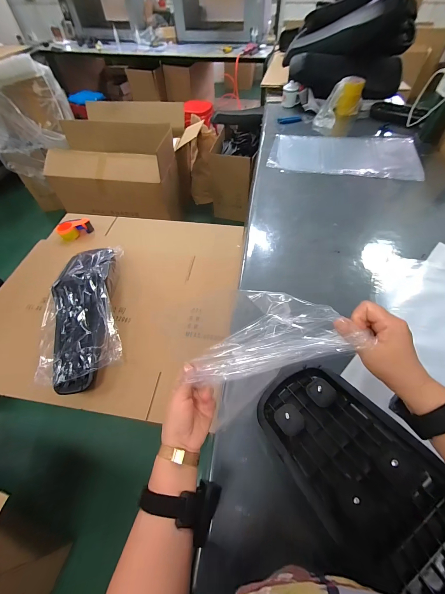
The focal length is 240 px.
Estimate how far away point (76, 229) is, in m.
1.161
